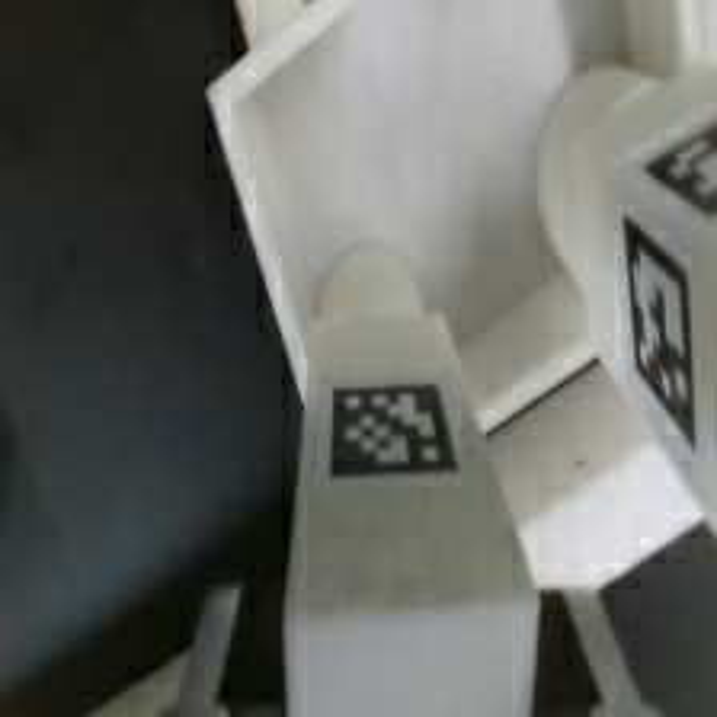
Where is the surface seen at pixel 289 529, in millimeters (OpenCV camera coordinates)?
(-24, 33, 166)

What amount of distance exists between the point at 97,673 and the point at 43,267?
8.2 centimetres

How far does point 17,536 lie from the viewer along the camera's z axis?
0.527 feet

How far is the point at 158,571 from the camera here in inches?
6.55

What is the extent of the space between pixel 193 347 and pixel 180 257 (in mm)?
16

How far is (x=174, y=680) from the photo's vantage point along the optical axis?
6.67 inches

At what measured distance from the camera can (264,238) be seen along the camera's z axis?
4.58 inches

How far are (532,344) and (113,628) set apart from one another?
14.5cm

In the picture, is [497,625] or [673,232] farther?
[673,232]

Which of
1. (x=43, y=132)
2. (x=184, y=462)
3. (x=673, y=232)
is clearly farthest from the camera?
(x=184, y=462)

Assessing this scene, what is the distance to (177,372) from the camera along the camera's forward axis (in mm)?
152

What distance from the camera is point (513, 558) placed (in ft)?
0.214

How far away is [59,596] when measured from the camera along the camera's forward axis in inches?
6.56

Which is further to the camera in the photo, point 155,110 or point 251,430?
point 251,430

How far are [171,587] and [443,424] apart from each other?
0.122m

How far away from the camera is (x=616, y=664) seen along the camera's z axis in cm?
7.5

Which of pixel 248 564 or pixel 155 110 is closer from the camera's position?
pixel 155 110

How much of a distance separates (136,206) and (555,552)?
0.129 meters

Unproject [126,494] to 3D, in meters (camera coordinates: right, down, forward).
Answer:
(-0.075, 0.025, 0.160)

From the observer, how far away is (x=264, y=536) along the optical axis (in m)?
0.166

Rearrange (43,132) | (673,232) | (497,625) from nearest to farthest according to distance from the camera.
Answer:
(497,625) → (673,232) → (43,132)

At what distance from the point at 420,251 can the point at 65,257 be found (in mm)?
100

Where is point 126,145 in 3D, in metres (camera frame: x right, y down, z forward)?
(-0.064, -0.031, 0.137)
